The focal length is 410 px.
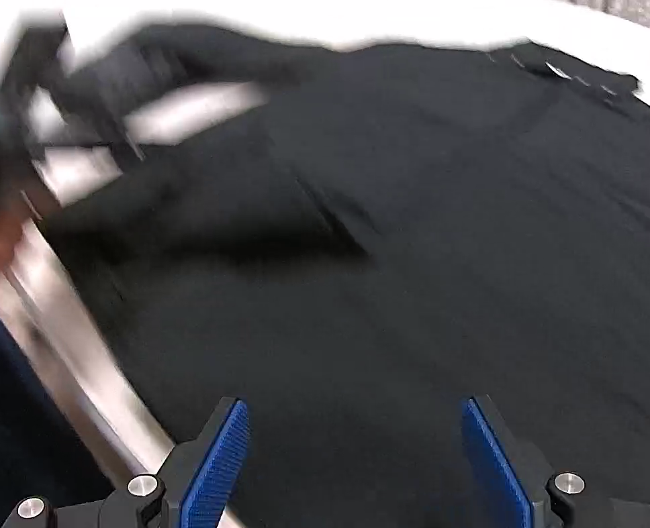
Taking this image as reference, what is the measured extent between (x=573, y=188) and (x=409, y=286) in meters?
0.200

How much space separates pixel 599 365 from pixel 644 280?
3.77 inches

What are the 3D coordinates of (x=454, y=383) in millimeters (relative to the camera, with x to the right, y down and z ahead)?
(71, 66, 212)

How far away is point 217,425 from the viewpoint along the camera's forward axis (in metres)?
0.096

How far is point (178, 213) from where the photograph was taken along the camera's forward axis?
310mm

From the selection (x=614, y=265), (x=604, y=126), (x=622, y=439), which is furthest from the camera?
(x=604, y=126)

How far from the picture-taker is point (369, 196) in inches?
13.09

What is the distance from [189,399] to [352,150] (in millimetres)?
266

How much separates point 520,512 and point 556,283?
22.8 cm

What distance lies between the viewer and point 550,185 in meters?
0.325

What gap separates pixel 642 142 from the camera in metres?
0.335

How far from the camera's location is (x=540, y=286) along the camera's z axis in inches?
9.78

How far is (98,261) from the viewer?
299mm

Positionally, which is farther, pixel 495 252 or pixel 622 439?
pixel 495 252

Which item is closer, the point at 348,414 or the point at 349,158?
the point at 348,414

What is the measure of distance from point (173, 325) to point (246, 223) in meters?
0.092

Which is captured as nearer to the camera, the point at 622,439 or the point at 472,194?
the point at 622,439

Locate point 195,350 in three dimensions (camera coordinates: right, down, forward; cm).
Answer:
(-8.2, 5.3, 24.6)

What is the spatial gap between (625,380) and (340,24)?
2.605 feet

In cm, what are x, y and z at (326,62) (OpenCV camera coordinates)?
(-0.2, -27.6, 51.4)

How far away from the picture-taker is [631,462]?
157 millimetres

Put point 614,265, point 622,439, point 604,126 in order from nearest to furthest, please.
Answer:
point 622,439
point 614,265
point 604,126

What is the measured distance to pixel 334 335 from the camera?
0.799 feet
